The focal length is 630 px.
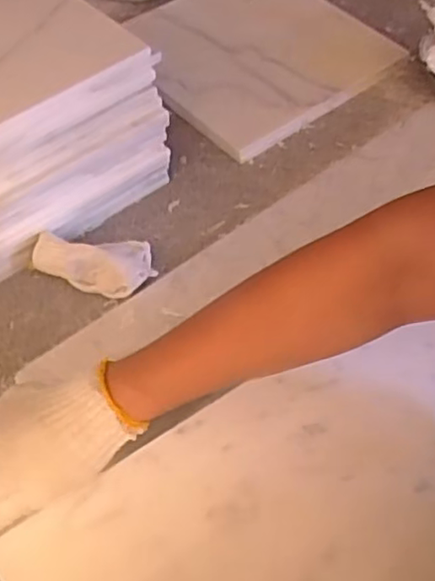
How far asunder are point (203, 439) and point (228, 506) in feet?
0.180

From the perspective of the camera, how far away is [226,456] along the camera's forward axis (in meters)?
0.499

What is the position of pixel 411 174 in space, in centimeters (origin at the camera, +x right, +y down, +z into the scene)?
(22.9, -13.6, 73.9)

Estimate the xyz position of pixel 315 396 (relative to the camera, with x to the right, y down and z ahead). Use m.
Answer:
(0.083, 0.090, 0.528)

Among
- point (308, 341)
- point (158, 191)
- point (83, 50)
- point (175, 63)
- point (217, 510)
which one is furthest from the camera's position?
point (175, 63)

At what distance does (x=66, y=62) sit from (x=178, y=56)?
255 millimetres

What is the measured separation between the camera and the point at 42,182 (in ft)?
2.079

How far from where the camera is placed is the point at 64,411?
420 mm

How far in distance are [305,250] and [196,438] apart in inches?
7.34

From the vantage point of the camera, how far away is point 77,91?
612 mm

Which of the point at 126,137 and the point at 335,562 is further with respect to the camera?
the point at 126,137

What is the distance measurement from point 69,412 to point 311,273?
0.597ft

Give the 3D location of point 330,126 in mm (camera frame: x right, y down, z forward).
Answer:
(142, -204, 796)

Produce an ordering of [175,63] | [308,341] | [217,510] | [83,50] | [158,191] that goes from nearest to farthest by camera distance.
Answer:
1. [308,341]
2. [217,510]
3. [83,50]
4. [158,191]
5. [175,63]

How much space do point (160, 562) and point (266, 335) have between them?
192 millimetres

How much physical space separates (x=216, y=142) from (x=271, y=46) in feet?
0.582

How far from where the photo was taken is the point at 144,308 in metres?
0.629

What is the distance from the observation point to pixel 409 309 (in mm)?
388

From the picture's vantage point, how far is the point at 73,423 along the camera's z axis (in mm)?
416

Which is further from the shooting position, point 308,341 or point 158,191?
point 158,191

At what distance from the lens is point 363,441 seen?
0.525 m

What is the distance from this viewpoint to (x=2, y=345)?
0.616 meters

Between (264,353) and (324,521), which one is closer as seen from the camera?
(264,353)
